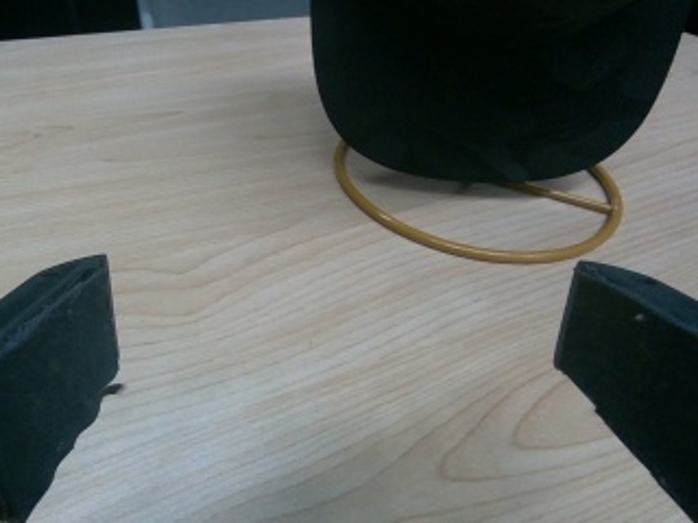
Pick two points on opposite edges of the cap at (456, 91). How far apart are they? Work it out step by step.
True span ≈ 16.6 cm
Edge pixels: (319, 91), (657, 91)
Apparent span = 657 - 319 = 338 px
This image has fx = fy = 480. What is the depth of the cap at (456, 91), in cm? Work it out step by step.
Distance from the camera = focal length * true span / apparent span = 480 * 16.6 / 338 = 23.6 cm
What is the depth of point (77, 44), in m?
0.433
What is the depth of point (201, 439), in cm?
15.2
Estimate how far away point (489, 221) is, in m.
0.245
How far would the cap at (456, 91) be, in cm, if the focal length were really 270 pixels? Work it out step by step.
Distance from the camera = focal length * true span / apparent span = 270 * 16.6 / 338 = 13.3 cm
